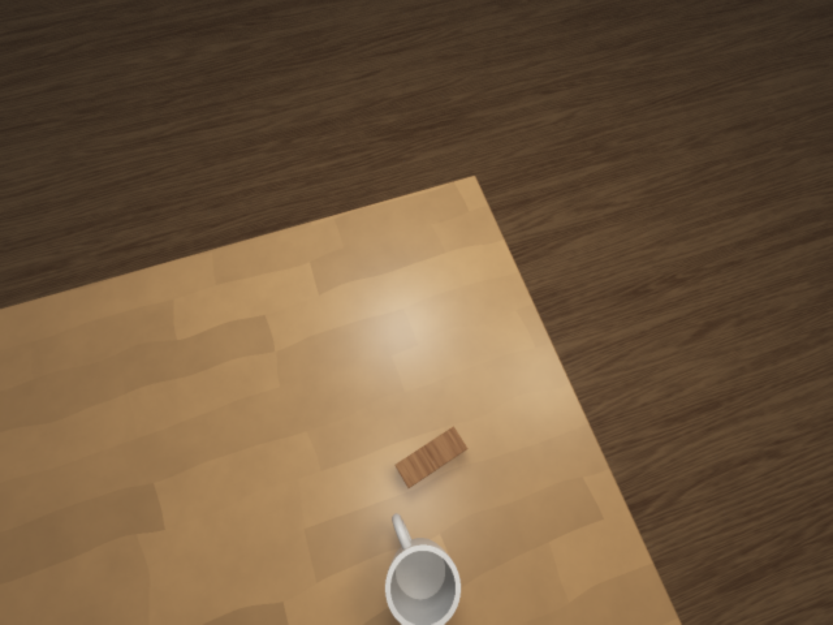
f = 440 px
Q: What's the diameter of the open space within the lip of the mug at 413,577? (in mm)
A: about 62mm
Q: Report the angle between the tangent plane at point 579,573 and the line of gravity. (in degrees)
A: about 90°
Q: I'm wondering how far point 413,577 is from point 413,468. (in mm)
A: about 115mm
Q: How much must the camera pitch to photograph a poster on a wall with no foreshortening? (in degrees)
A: about 71°
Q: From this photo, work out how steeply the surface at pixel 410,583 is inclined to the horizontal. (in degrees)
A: about 0°
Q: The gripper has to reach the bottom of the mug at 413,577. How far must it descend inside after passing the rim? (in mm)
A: about 71mm
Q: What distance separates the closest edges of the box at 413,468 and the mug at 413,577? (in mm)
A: about 28mm
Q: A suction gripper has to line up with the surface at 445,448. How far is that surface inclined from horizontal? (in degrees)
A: about 0°
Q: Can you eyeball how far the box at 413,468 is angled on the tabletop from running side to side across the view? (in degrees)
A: about 32°
